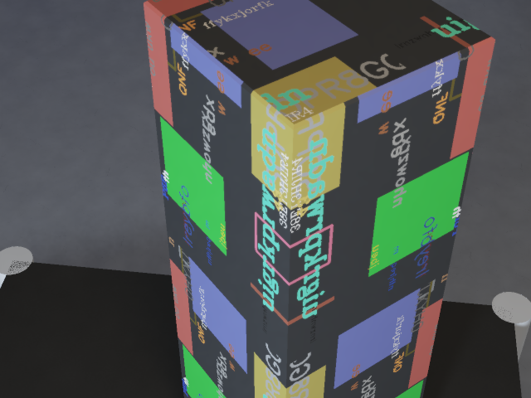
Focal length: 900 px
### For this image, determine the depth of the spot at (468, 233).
Approx. 2.00 metres

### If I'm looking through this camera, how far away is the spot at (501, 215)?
Approx. 2.05 metres

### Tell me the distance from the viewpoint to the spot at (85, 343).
Approx. 0.42 metres

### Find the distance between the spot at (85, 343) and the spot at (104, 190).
Approx. 1.72 metres

